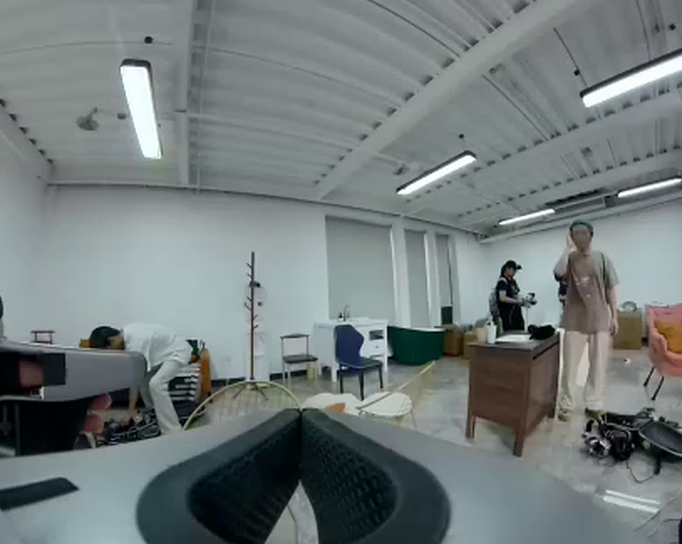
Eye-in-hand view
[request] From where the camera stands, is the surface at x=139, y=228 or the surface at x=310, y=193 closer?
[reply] the surface at x=139, y=228
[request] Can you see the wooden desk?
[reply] yep
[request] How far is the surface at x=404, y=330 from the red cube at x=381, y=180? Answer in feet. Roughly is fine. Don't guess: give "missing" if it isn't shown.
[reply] missing
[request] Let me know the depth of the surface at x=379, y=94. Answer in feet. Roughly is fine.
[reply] approximately 7 ft
